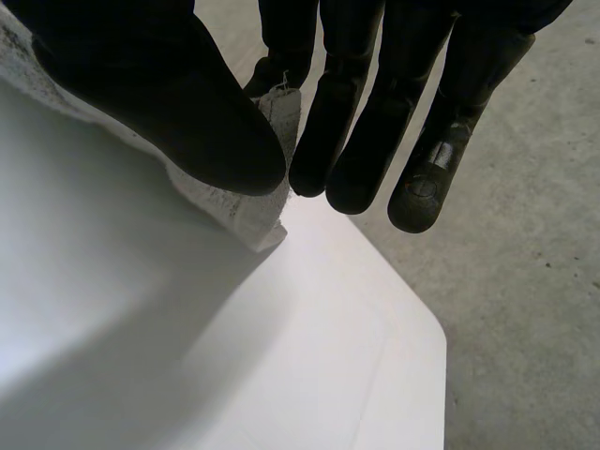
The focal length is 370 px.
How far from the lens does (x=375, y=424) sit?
0.389 metres

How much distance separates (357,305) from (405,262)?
0.228 meters

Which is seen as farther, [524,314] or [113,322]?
[524,314]

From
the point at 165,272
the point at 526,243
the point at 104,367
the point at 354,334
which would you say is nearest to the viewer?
the point at 104,367

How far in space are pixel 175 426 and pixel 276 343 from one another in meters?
0.129

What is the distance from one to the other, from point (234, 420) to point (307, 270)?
234 mm

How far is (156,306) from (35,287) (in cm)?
8.3

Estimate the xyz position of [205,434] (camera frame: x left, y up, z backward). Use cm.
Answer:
(6.3, -14.8, -25.6)

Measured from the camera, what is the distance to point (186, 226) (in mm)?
375

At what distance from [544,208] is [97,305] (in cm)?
63.7

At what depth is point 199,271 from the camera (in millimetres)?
348

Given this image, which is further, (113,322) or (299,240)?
(299,240)

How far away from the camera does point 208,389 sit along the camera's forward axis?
0.278m

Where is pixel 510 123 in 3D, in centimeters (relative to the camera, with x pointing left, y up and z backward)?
(-33.6, 15.5, -57.6)

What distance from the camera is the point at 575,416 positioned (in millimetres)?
657

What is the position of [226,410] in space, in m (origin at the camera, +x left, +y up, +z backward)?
(0.053, -0.142, -0.278)

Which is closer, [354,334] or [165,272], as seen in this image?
[165,272]

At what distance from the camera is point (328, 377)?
1.252 feet

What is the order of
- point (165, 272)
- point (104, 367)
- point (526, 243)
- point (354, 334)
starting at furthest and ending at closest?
1. point (526, 243)
2. point (354, 334)
3. point (165, 272)
4. point (104, 367)

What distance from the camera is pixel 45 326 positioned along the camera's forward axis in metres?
0.228

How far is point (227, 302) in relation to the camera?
0.348 meters

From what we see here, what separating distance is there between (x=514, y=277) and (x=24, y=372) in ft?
2.237

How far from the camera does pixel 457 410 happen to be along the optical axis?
74.8 centimetres
